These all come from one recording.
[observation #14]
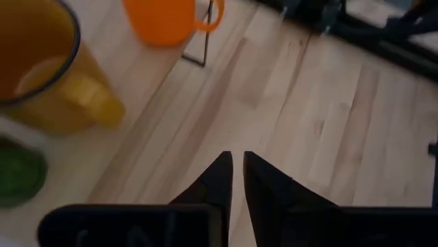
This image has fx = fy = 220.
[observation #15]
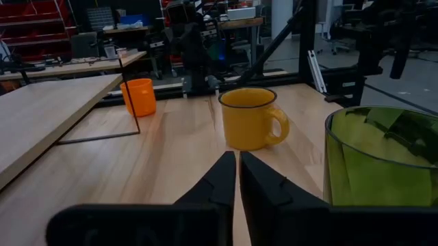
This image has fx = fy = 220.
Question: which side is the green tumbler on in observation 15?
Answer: Right.

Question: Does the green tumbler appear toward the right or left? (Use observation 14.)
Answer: Left.

